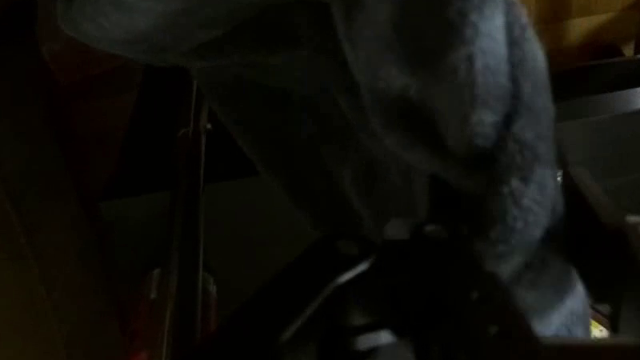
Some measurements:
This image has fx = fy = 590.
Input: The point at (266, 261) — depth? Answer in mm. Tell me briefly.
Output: Seen from the camera, the point at (266, 261) lies at a depth of 556 millimeters.
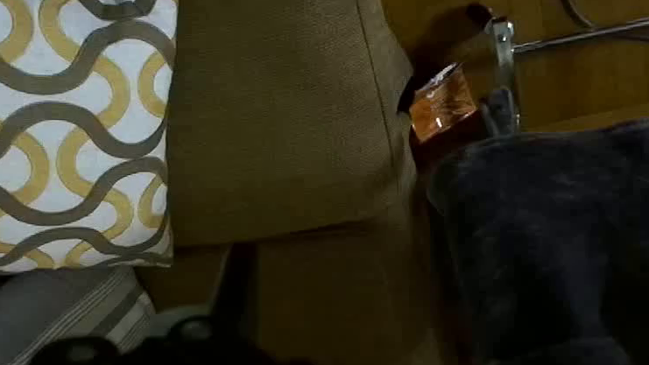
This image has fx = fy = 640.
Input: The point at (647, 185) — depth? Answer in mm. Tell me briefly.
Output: Seen from the camera, the point at (647, 185) lies at a depth of 486 millimeters.
